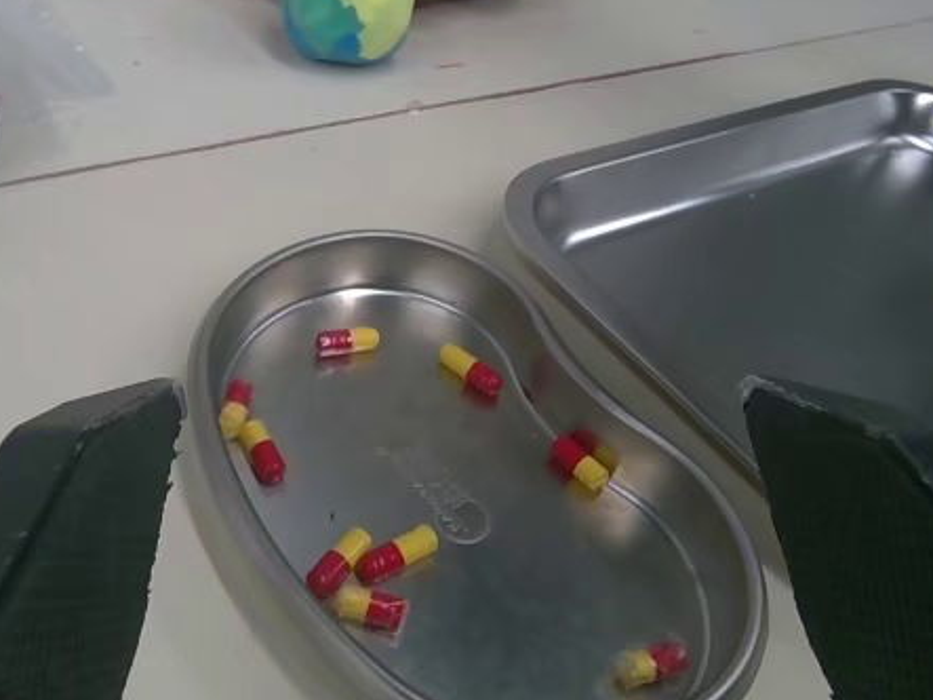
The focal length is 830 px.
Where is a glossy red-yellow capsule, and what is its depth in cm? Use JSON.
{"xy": [420, 540], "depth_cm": 21.4}
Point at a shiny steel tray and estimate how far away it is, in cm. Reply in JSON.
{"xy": [546, 580], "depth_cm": 21.5}
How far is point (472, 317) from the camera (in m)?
0.278
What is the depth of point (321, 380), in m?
0.257
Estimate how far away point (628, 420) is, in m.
0.233
